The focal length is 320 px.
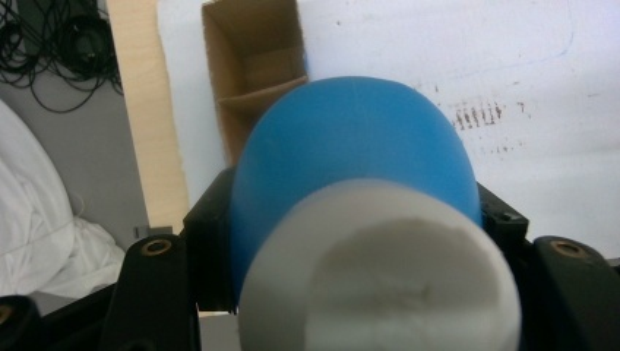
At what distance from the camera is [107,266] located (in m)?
1.204

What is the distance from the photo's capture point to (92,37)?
3.852ft

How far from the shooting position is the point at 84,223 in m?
1.222

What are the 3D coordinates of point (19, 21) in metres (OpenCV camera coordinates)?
(-1.100, -0.586, 1.197)

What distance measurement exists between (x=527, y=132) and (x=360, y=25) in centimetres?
28.8

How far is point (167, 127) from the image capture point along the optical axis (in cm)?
51.5

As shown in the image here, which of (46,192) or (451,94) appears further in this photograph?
(46,192)

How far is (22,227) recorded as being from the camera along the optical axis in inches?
44.89

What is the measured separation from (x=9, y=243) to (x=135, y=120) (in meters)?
1.048

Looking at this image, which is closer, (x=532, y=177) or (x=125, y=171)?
(x=532, y=177)

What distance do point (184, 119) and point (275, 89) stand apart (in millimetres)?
234

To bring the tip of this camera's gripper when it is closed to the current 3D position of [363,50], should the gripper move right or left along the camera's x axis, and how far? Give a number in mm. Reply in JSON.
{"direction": "right", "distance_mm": 69}

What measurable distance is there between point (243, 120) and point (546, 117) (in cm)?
42.8

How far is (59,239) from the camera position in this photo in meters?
1.171

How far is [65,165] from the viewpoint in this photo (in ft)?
4.038

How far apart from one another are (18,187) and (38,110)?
1.010 ft

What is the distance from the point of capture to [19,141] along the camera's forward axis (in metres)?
1.186

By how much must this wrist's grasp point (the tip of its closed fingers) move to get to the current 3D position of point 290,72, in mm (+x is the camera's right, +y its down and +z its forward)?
(-39, -161, 358)

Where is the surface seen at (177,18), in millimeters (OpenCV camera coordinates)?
(-208, -247, 493)

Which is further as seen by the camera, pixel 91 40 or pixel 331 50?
pixel 91 40

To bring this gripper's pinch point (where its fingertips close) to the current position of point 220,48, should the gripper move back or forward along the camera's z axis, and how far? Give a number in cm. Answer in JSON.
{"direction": "forward", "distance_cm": 25.3}

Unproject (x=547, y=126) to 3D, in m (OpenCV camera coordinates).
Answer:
(0.342, -0.071, 0.454)

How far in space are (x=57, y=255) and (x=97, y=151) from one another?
409mm

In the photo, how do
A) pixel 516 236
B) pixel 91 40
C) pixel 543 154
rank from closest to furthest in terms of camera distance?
pixel 516 236 → pixel 543 154 → pixel 91 40

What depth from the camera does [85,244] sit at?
1205mm

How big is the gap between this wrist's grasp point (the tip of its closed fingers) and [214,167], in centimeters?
41.9

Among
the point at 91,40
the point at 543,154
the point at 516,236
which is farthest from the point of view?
the point at 91,40
